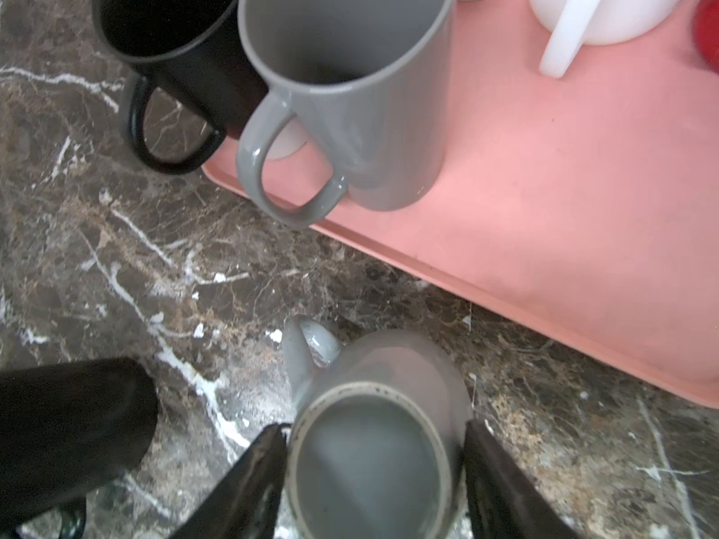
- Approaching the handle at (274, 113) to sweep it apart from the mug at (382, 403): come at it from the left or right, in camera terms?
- Right.
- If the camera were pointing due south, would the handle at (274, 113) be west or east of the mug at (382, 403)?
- East.
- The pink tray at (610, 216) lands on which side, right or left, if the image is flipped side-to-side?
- Left.
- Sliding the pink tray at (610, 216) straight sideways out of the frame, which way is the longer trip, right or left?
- Left.
